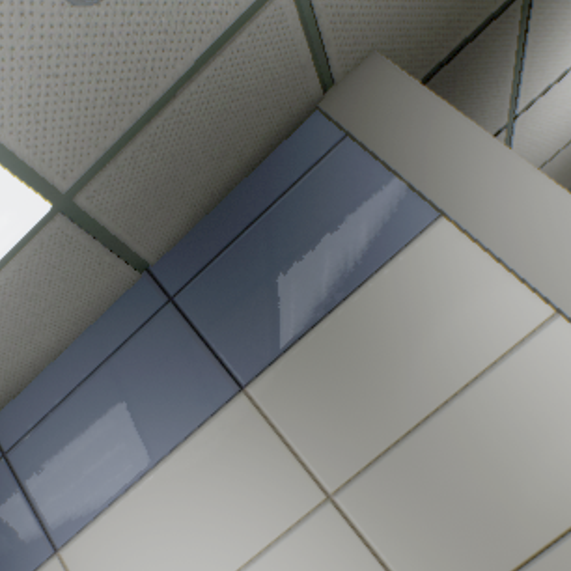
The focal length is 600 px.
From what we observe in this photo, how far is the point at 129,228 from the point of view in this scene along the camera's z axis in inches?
88.4

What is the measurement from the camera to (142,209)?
2.23 m

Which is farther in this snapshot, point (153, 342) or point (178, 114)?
point (153, 342)

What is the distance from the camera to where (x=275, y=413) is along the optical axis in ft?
7.01

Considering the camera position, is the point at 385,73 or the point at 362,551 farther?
the point at 385,73

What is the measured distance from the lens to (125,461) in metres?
2.21

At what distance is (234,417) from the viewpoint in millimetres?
2170

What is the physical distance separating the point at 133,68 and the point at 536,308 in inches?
57.1

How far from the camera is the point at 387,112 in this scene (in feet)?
7.94

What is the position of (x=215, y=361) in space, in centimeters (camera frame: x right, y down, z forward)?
(-28, 30, 227)

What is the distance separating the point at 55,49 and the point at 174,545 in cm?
165

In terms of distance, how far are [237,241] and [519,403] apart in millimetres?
1167

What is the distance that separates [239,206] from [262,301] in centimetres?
43

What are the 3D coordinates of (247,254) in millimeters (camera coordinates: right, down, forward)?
(-166, -107, 2396)

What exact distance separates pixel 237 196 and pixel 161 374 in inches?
30.8

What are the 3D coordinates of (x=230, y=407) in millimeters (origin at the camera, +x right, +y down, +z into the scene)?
(-214, 464, 2187)

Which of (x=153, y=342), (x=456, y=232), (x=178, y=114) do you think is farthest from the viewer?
(x=153, y=342)

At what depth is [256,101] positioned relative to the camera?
2.27 metres

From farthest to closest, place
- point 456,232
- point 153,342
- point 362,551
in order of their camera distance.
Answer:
point 153,342
point 456,232
point 362,551

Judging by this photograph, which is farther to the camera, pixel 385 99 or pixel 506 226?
pixel 385 99

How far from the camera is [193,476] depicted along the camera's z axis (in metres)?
2.13

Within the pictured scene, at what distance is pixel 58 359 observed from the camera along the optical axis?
96.8 inches

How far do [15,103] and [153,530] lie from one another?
4.94 feet
